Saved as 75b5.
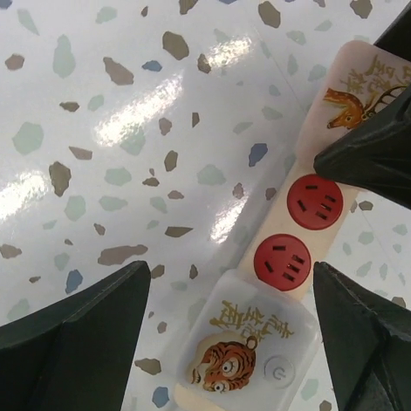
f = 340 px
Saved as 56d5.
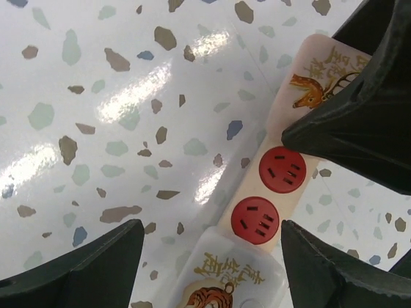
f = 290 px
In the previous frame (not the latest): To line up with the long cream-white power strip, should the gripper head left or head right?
right
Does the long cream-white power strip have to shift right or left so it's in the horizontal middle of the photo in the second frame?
left
